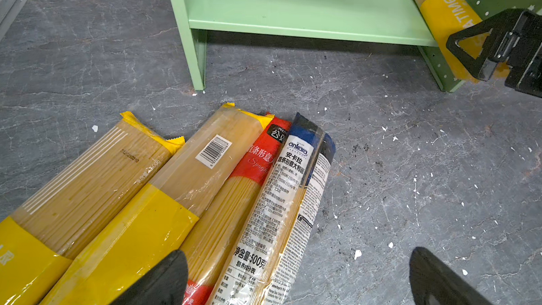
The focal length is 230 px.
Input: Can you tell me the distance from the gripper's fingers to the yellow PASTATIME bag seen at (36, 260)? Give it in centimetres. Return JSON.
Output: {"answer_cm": 27.2}
